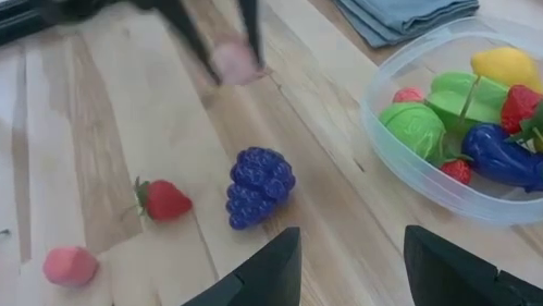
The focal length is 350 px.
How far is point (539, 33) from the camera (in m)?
0.361
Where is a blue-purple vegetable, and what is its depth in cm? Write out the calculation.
Location: (504, 161)
Edge pixels: (503, 183), (524, 147)
Apparent size = sqrt((524 - 503)**2 + (183 - 147)**2) = 42 px
Real size ~ 2.8 cm
Depth = focal length * real size / apparent size = 350 * 2.8 / 42 = 23.3 cm
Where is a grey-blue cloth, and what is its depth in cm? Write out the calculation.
Location: (392, 9)
Edge pixels: (343, 14), (472, 14)
Apparent size = 472 - 343 = 129 px
Real size ~ 14.6 cm
Depth = focal length * real size / apparent size = 350 * 14.6 / 129 = 39.6 cm
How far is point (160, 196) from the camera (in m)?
0.275
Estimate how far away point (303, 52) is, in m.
0.393
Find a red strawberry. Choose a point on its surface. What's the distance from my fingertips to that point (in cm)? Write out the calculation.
Where the fingertips would meet: at (353, 238), depth ~ 10.9 cm
Red strawberry: at (162, 202), depth ~ 27.5 cm
Ahead = object depth - fingertip depth = 27.5 - 10.9 = 16.6 cm
Right of the fingertips ~ -13.3 cm
Down from the fingertips ~ 0.0 cm
Distance = sqrt(ahead**2 + right**2 + down**2) = sqrt(16.6**2 + (-13.3)**2 + 0.0**2) = 21.3 cm
